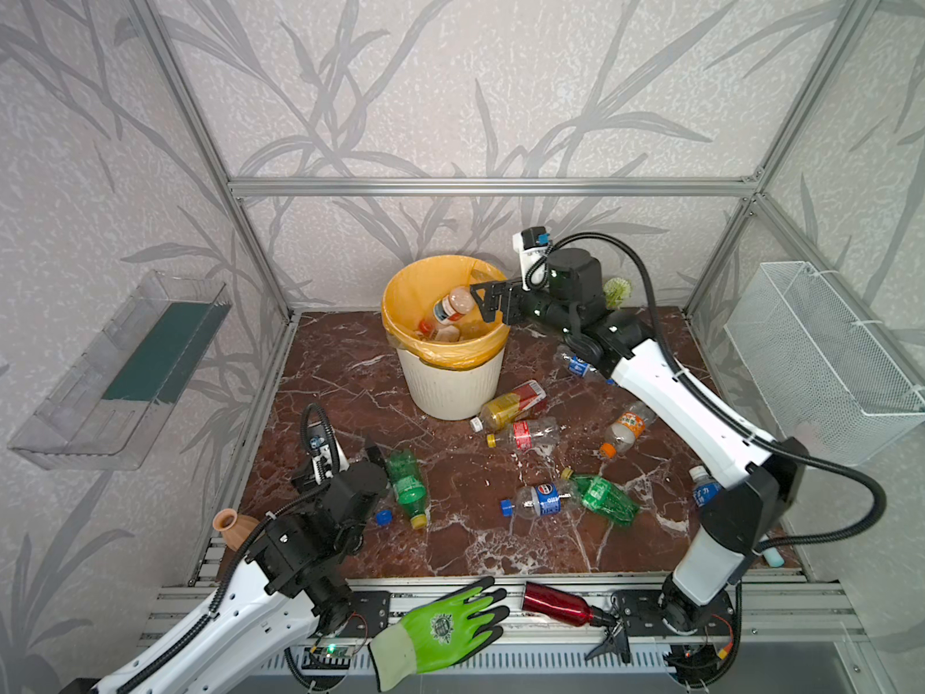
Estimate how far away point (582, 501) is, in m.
0.859
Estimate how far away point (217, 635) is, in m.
0.458
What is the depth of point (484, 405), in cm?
98.1
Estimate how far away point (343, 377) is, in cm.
108.7
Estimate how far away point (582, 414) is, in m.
1.017
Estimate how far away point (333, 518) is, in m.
0.542
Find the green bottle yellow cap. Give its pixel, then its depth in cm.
(403, 464), 87.6 cm
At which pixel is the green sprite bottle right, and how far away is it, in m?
(606, 499), 0.880 m
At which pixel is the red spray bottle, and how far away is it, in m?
(561, 607), 0.720 m
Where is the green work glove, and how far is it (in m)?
(459, 622), 0.730 m
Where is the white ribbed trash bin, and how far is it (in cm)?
(440, 392), 90.3 cm
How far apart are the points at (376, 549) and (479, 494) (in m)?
0.227
